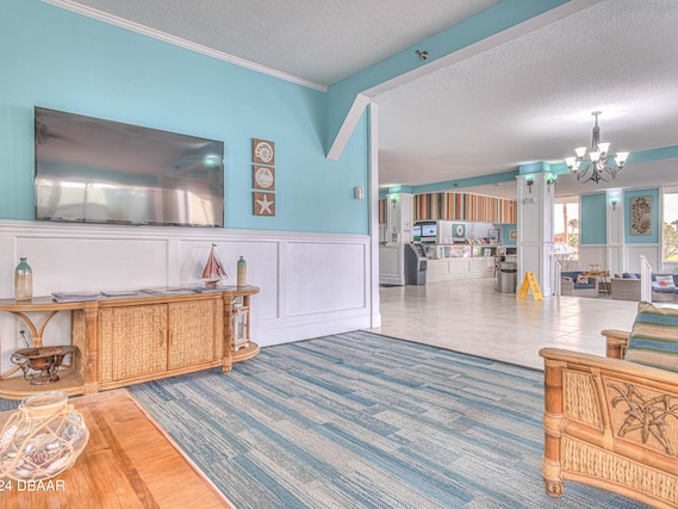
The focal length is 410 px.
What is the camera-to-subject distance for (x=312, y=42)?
3.63 meters

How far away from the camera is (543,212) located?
27.1 ft

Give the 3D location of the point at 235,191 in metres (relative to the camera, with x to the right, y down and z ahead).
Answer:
(-0.99, -0.61, 3.95)

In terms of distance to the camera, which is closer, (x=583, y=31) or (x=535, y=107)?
(x=583, y=31)

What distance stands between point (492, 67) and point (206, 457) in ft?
13.4

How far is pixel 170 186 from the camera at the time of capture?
11.5ft

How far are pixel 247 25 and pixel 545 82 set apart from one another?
10.3ft

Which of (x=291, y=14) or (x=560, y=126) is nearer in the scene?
(x=291, y=14)

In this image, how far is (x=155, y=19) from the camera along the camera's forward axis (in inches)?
131

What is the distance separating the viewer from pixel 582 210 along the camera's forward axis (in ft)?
39.1

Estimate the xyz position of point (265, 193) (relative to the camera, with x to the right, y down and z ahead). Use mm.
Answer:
(-743, -613, 4144)

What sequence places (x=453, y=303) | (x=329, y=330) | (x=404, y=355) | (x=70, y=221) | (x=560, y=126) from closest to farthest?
(x=70, y=221) < (x=404, y=355) < (x=329, y=330) < (x=560, y=126) < (x=453, y=303)

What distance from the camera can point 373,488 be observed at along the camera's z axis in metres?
1.70

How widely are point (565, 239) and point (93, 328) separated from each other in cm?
1500

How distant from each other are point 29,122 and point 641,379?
3.85 m

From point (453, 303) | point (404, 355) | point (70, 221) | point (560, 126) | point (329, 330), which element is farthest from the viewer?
point (453, 303)

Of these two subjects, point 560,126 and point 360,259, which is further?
point 560,126

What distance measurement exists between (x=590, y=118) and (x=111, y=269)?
5.99 m

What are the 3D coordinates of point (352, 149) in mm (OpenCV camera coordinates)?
(159, -1255, 4888)

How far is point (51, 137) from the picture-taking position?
2.97m

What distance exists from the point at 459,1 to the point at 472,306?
496 centimetres

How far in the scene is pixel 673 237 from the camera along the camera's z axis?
1076cm

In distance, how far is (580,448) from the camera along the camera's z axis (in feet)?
5.02
